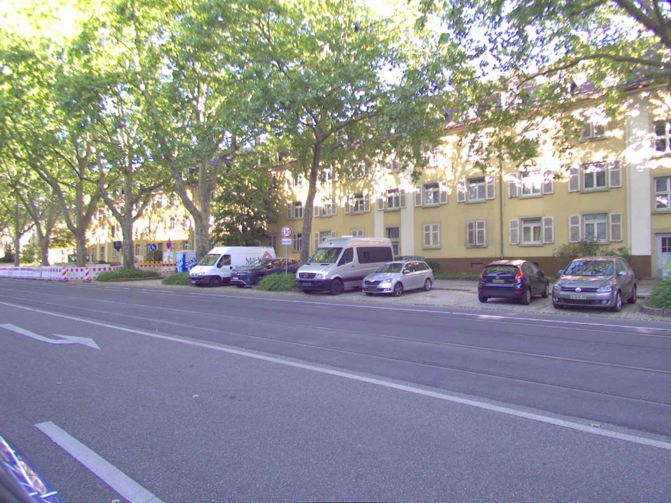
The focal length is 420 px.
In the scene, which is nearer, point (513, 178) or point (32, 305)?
point (32, 305)

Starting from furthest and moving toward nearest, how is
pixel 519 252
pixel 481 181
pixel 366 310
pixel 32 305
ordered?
1. pixel 481 181
2. pixel 519 252
3. pixel 32 305
4. pixel 366 310

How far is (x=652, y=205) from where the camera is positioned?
21.6 metres

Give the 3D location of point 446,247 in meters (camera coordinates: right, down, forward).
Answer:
(7.84, -0.25, 29.27)

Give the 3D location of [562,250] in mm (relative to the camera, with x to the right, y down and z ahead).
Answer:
(12417, -30, 22547)

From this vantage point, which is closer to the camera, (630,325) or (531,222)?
(630,325)

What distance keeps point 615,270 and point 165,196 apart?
137 ft

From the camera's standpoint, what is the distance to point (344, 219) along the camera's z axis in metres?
35.3

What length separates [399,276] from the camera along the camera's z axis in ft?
57.8

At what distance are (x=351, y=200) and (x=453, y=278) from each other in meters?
12.9

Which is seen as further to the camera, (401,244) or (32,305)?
(401,244)

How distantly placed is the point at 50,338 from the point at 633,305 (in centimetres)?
1581

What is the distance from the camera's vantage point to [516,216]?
86.0 ft

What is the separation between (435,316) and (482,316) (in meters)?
1.12

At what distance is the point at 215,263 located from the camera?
969 inches

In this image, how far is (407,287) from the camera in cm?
1794

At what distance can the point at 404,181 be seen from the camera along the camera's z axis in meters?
31.4

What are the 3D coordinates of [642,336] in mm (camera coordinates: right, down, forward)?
(5458, 1467, 7285)

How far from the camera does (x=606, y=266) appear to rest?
13193 millimetres

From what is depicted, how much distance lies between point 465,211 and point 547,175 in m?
5.51

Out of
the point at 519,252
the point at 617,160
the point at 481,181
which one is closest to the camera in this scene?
the point at 617,160

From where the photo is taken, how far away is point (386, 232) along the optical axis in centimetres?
3257

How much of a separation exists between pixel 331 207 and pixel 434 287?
16918mm
